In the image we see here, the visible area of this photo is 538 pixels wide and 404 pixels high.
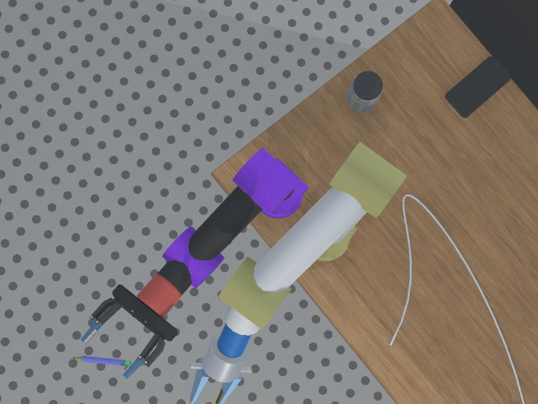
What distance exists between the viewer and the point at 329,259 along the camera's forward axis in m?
2.397

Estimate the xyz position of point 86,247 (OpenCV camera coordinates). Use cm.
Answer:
(-53.5, 13.2, 329.0)

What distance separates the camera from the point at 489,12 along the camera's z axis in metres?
2.705

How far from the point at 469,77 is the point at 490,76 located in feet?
0.156

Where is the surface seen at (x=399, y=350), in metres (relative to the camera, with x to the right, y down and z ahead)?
(0.280, 0.317, 2.406)

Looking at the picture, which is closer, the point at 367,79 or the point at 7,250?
the point at 367,79

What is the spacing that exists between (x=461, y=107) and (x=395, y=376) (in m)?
0.609

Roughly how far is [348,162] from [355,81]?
0.714 metres

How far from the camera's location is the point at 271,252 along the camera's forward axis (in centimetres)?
178.2

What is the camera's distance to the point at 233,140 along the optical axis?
11.025 feet

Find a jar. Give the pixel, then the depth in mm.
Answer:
(364, 92), 2370 mm

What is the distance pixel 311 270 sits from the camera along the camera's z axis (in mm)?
2424

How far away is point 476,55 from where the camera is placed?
2.517 meters

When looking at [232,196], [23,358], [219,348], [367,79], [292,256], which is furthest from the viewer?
[23,358]

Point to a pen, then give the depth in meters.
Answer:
[103,360], 2.087 meters

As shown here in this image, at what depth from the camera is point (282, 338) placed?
3.275 m

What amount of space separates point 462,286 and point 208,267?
2.044 ft

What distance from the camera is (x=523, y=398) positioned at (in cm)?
239.8

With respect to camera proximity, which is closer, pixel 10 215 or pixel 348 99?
pixel 348 99
